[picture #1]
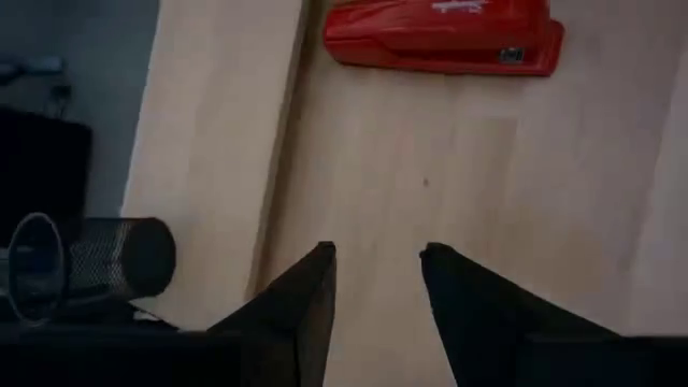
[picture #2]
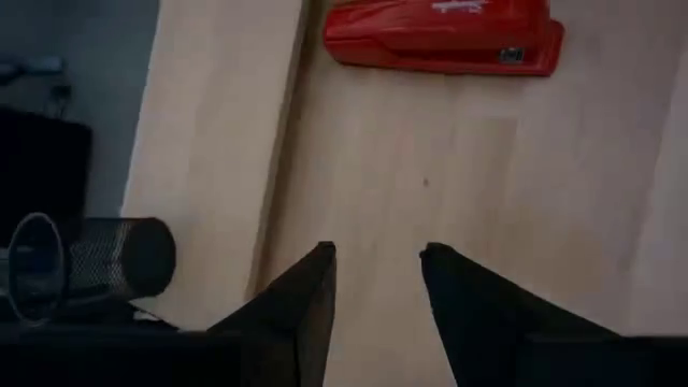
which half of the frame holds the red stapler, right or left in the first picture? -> right
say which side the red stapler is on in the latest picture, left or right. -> right
